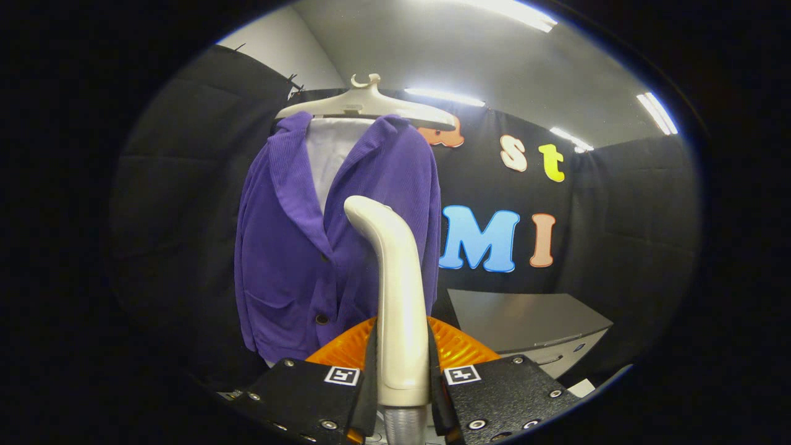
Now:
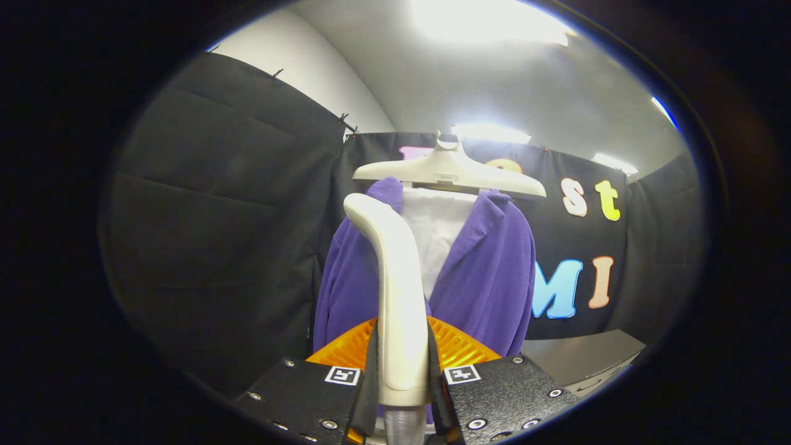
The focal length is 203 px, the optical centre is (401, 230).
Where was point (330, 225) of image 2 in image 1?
hidden
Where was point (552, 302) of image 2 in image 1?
[489, 253]
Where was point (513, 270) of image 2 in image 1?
[409, 186]
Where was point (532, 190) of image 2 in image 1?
[440, 118]
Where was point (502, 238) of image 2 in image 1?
[395, 152]
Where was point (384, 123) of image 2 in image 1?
[333, 82]
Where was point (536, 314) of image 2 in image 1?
[472, 265]
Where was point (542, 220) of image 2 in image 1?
[478, 171]
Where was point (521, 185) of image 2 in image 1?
[426, 113]
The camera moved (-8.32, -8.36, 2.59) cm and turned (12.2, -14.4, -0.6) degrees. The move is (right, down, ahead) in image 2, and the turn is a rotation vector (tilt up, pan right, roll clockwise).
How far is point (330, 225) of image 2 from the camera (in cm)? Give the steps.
Same point in image 1: hidden, so can't triangulate
Estimated depth ~ 93.3 cm
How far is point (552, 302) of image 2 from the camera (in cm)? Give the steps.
Same point in image 1: (489, 253)
Lens distortion: too large to triangulate
Estimated depth ~ 63.4 cm
